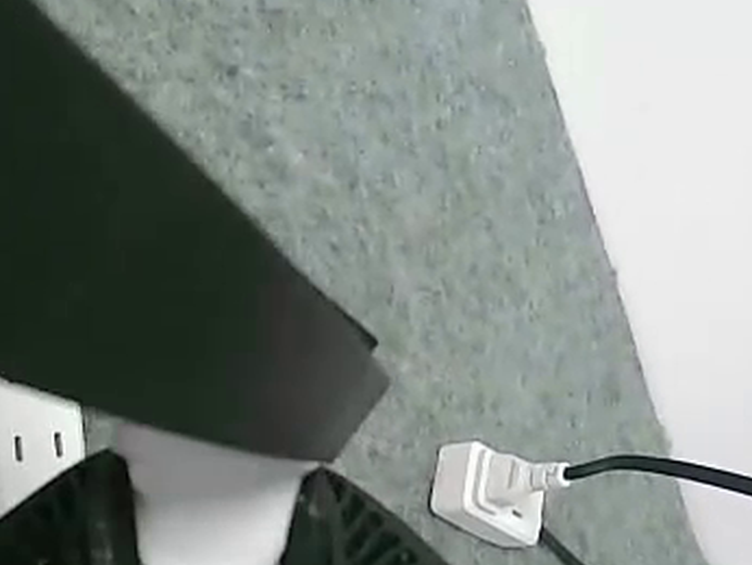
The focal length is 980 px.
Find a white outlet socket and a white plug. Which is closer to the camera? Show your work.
White outlet socket: at (22, 433), depth: about 27.7 cm
White plug: at (485, 492), depth: about 38.7 cm
Compare the depths: 27.7 < 38.7
Closer to the camera: white outlet socket
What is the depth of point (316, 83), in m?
0.41
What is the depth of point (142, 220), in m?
0.07
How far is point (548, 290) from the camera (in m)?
0.48
